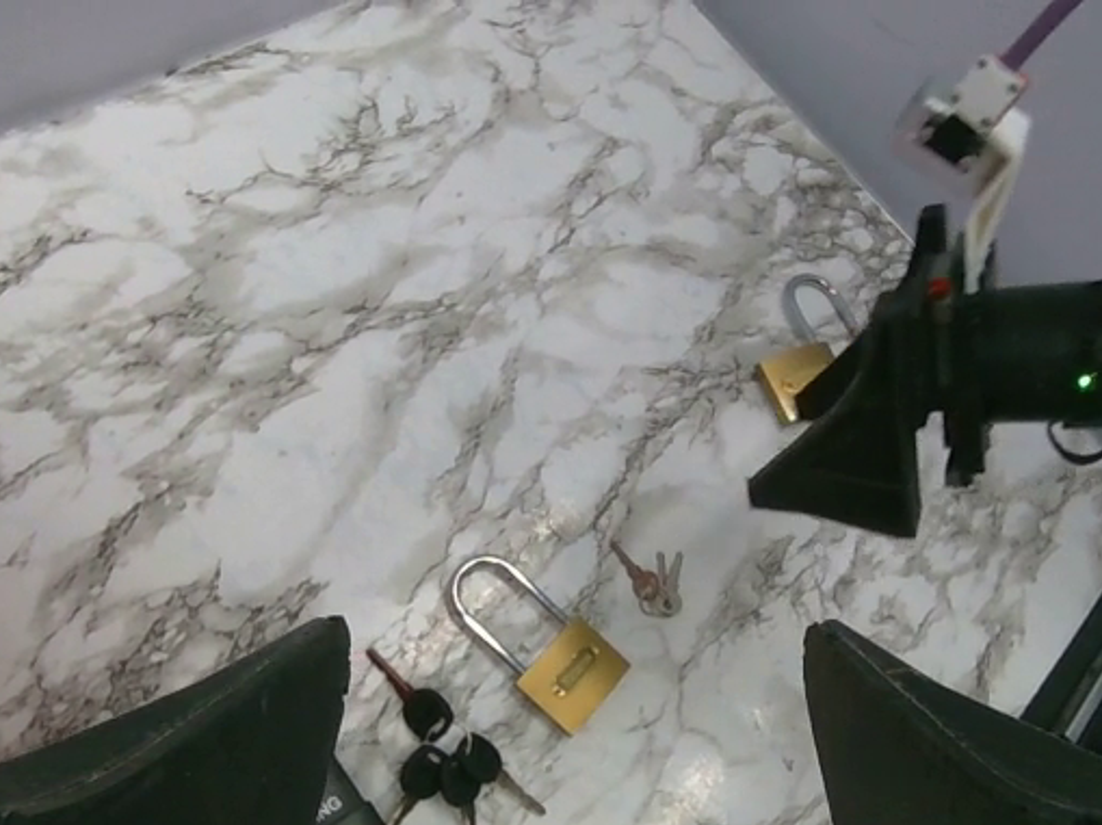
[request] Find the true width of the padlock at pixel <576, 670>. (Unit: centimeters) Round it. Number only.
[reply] 5
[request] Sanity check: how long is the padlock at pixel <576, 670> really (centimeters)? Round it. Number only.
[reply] 12
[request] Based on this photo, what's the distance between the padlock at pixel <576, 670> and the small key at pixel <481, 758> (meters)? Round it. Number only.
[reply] 0.07
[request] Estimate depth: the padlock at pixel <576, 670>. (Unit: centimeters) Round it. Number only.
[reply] 49
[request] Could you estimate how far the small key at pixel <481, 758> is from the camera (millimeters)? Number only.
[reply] 463
